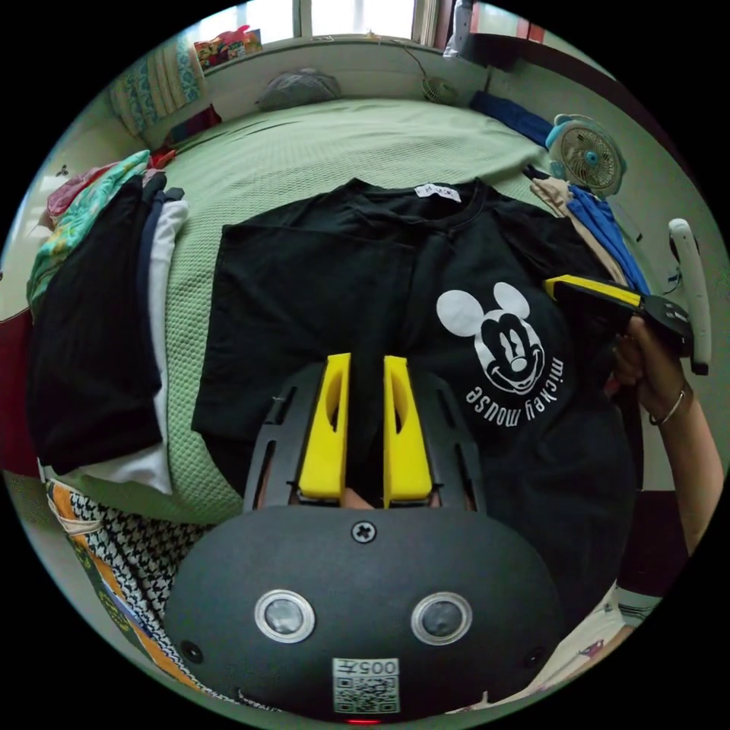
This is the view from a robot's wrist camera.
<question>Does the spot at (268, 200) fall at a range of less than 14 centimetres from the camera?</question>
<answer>no</answer>
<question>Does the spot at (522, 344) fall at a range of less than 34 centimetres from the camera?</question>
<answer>yes</answer>
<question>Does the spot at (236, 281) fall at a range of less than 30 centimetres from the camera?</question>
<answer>yes</answer>
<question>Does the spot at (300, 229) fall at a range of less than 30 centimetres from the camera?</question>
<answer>yes</answer>
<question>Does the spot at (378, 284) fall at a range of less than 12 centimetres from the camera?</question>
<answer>no</answer>
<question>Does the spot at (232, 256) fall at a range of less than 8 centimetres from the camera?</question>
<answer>no</answer>
